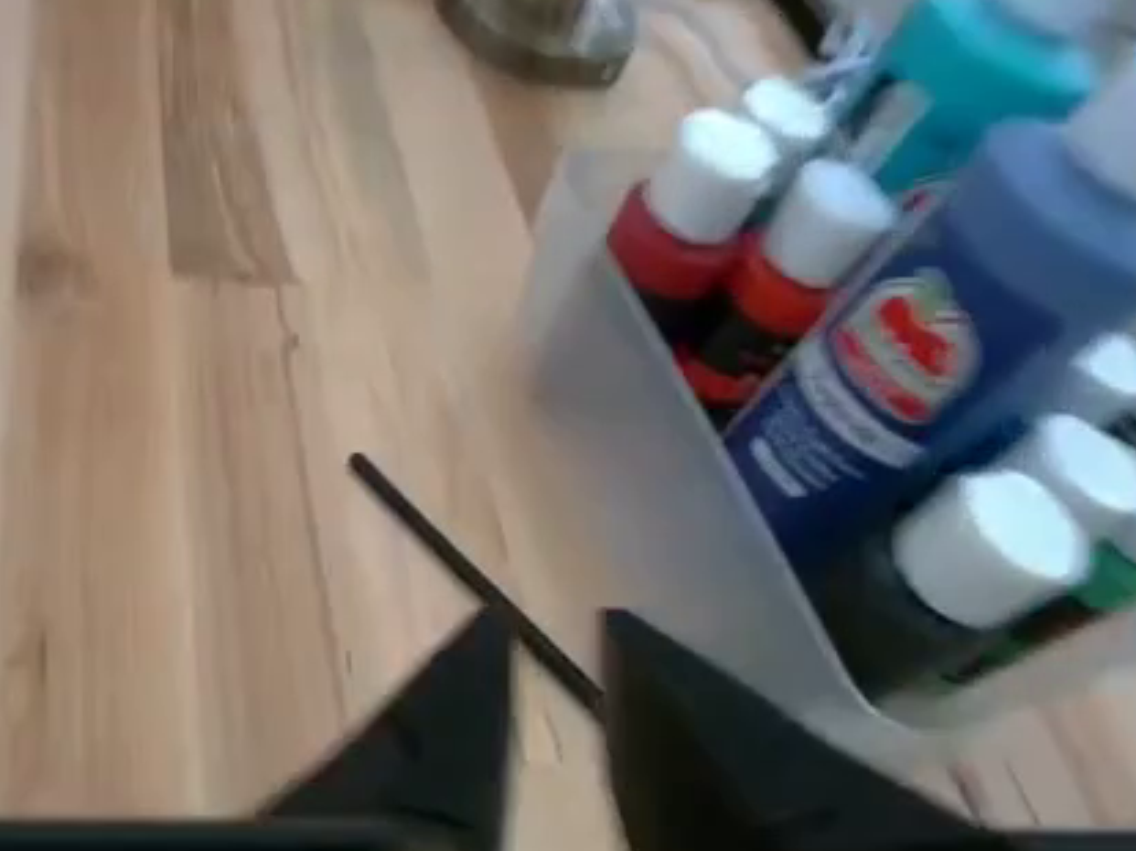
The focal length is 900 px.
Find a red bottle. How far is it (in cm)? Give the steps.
Position in the image: (684, 210)
Edges: (627, 200), (737, 243)
Size in the image = √((737 − 627)² + (243 − 200)²) = 118 px
Actual size ≈ 3.1 cm
Depth = focal length × actual size / size in the image = 900 × 3.1 / 118 = 23.6 cm
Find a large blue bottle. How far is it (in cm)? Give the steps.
Position in the image: (1033, 262)
Edges: (936, 204), (1071, 356)
Size in the image = √((1071 − 936)² + (356 − 204)²) = 203 px
Actual size ≈ 4.3 cm
Depth = focal length × actual size / size in the image = 900 × 4.3 / 203 = 19.1 cm
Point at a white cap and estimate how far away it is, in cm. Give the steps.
Position in the image: (989, 550)
Edges: (912, 590), (1060, 505)
Size in the image = √((1060 − 912)² + (590 − 505)²) = 171 px
Actual size ≈ 3.3 cm
Depth = focal length × actual size / size in the image = 900 × 3.3 / 171 = 17.4 cm
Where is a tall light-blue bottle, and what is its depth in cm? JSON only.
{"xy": [983, 61], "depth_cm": 21.3}
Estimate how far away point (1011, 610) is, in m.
0.179
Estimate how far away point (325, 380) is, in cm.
27.3
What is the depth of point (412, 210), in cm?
33.0
